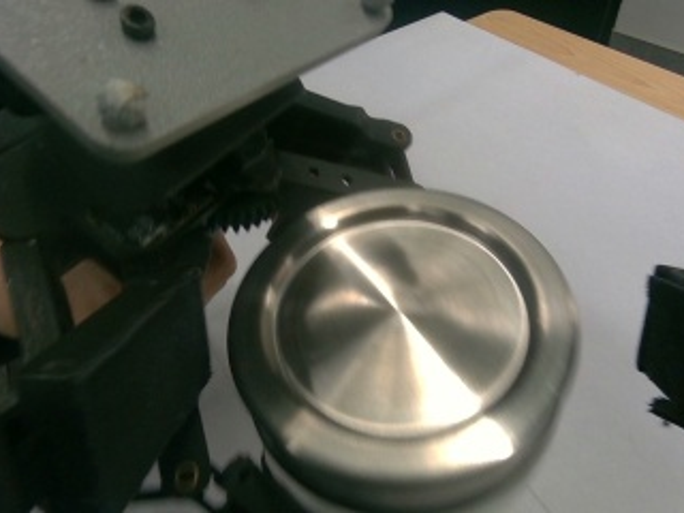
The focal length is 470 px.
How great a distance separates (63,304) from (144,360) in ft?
0.054

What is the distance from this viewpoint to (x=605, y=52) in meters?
0.485

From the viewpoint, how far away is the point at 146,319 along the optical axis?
85 mm

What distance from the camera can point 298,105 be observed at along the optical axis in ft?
0.373

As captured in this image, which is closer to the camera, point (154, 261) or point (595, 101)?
point (154, 261)

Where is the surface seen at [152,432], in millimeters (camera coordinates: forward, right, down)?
(88, -34, 32)

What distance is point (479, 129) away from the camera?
1.239ft

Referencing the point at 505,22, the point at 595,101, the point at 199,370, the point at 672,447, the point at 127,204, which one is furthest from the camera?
the point at 505,22

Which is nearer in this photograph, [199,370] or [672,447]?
[199,370]

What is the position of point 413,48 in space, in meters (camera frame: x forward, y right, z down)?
(0.482, 0.076, -0.219)

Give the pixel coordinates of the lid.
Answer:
(402, 332)

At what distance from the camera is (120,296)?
9.3 cm

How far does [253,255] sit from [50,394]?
250mm

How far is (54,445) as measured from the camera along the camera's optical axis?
72mm

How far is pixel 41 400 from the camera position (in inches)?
2.73

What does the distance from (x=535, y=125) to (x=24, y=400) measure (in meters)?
0.388

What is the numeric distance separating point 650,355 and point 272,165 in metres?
0.097

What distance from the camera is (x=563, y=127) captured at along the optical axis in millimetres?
365
